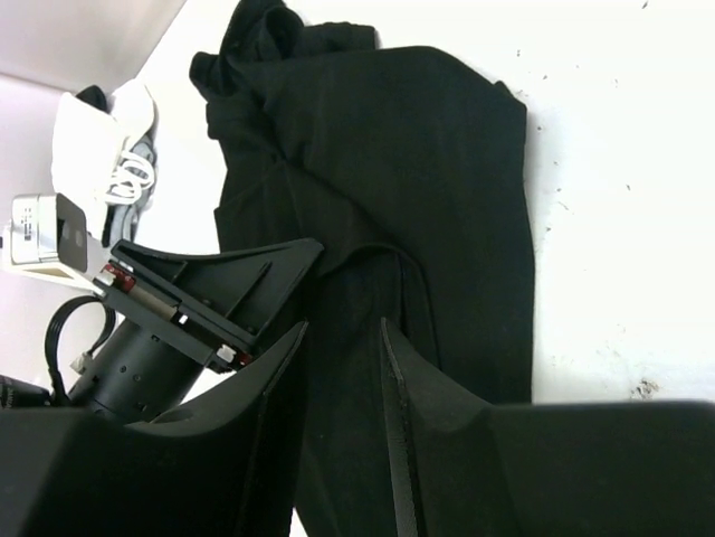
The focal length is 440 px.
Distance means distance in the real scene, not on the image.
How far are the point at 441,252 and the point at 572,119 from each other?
0.086 m

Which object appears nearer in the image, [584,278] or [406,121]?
[584,278]

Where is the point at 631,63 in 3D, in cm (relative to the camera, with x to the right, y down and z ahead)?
(10.9, -8.4, 17.4)

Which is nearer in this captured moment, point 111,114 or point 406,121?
point 406,121

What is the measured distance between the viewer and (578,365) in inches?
7.37

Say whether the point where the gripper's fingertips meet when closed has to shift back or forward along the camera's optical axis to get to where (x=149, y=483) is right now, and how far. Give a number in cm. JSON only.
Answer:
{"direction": "back", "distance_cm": 10.5}

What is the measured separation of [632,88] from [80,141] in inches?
24.30

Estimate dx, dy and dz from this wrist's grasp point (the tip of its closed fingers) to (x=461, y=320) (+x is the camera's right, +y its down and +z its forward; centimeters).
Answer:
(5.8, 0.5, 7.7)

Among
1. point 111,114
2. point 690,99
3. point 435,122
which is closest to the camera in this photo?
point 690,99

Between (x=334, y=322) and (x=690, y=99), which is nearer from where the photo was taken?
(x=690, y=99)

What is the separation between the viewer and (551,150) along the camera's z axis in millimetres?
197

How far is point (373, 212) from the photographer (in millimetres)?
270

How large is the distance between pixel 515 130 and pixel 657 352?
11.0cm

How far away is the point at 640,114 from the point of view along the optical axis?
0.171 m

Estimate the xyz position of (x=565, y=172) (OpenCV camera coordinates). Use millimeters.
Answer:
(91, -44, 192)

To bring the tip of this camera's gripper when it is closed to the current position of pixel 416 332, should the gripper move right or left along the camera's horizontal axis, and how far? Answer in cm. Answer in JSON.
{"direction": "right", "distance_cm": 3.6}

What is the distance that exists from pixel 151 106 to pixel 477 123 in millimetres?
503

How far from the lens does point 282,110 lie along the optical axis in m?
0.327

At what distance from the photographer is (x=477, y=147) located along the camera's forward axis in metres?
0.214

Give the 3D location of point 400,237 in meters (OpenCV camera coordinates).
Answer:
(0.024, -0.020, 0.253)

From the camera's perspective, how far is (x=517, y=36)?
0.209 metres

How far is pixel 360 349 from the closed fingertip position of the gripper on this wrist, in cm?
12.8

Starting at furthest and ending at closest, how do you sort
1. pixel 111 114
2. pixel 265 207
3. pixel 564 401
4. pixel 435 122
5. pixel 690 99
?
pixel 111 114, pixel 265 207, pixel 435 122, pixel 564 401, pixel 690 99

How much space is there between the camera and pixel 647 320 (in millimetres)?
169

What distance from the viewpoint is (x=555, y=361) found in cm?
19.4

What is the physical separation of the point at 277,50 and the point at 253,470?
1.064ft
